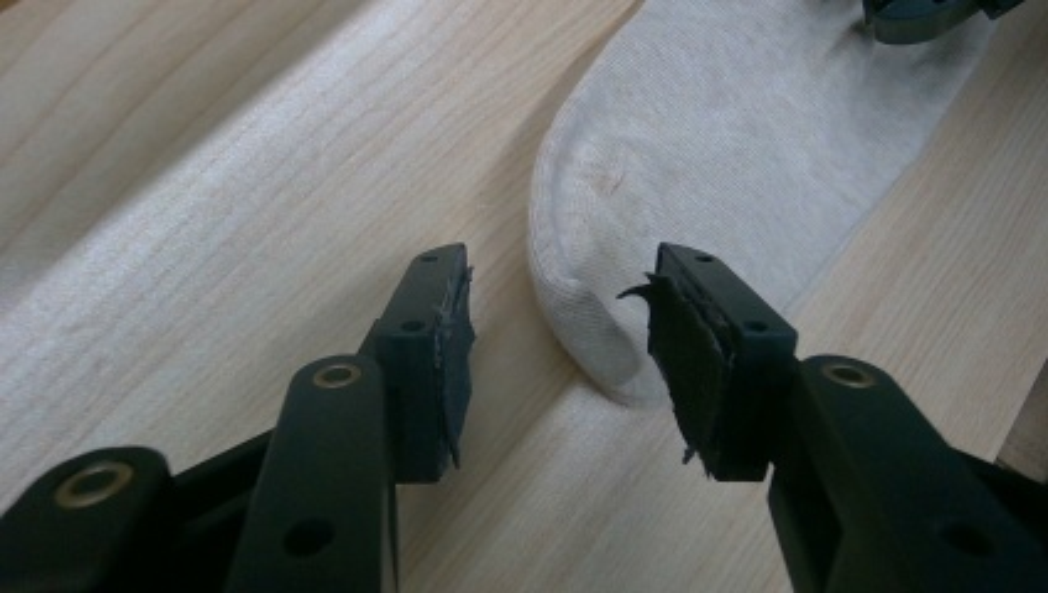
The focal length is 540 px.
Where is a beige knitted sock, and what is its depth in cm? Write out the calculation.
Pixel: (727, 137)
Edges: (606, 50), (843, 243)
Size in the image = √((843 - 606)² + (243 - 50)²) = 306 px
Physical size ≈ 8.4 cm
Depth = focal length × physical size / size in the image = 540 × 8.4 / 306 = 14.8 cm
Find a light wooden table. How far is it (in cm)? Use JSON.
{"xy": [196, 186], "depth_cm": 10.8}
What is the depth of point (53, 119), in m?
0.10
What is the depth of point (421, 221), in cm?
11.9
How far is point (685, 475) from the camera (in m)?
0.13
